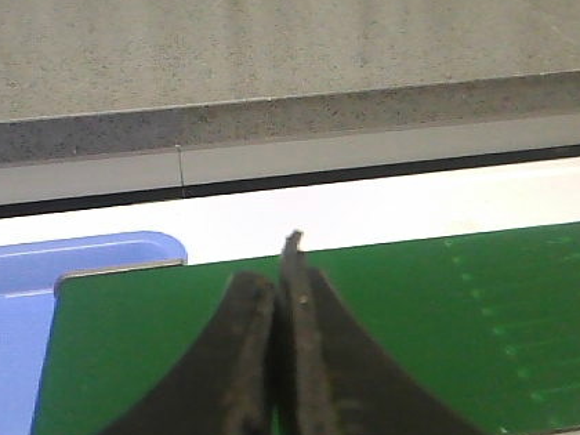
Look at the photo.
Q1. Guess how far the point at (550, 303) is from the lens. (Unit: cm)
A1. Somewhere near 40.1 centimeters.

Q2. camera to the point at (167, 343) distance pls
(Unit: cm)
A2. Somewhere near 38.4 centimeters.

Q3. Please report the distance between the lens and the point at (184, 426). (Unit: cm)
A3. 7.3 centimeters.

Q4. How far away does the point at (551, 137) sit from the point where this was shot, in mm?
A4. Approximately 634 millimeters.

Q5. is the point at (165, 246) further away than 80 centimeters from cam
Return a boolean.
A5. False

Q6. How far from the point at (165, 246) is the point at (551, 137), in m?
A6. Looks like 0.372 meters.

